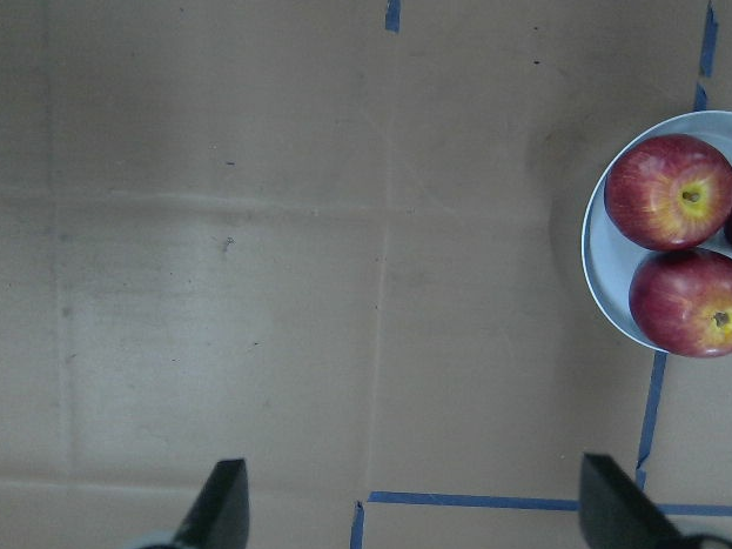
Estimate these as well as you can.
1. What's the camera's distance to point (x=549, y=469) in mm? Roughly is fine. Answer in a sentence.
The distance from the camera to point (x=549, y=469) is 455 mm.
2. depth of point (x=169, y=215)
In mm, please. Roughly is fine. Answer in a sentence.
The estimated depth of point (x=169, y=215) from the camera is 414 mm.
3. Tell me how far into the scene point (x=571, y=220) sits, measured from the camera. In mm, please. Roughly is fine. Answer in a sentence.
The range from the camera to point (x=571, y=220) is 418 mm.
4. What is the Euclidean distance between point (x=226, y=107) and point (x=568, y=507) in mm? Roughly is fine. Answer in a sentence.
The Euclidean distance from point (x=226, y=107) to point (x=568, y=507) measures 426 mm.
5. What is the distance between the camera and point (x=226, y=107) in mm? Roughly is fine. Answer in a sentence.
Point (x=226, y=107) lies at roughly 401 mm from the camera.
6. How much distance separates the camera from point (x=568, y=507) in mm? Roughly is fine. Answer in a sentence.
From the viewpoint of this photo, point (x=568, y=507) is 461 mm away.
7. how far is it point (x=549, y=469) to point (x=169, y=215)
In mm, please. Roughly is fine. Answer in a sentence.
The vector from point (x=549, y=469) to point (x=169, y=215) has a length of 369 mm.
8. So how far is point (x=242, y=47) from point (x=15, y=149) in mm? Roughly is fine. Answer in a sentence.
The vector from point (x=242, y=47) to point (x=15, y=149) has a length of 186 mm.
